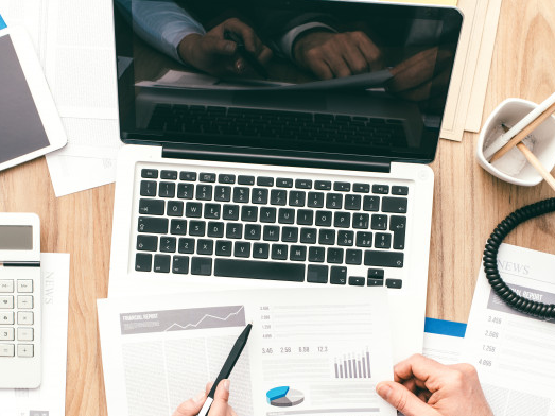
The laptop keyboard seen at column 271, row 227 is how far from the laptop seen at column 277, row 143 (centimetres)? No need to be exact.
8 cm
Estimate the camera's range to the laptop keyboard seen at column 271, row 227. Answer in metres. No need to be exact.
0.82 m
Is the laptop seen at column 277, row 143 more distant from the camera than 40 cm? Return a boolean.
true
